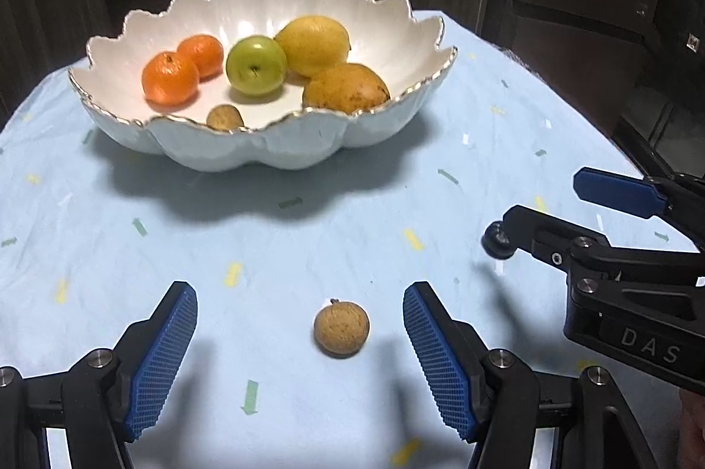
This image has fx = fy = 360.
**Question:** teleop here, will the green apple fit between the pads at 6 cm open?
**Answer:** Yep

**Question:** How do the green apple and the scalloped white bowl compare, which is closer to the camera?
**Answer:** The scalloped white bowl

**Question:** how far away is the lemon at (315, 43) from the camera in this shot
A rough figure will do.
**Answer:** 27 cm

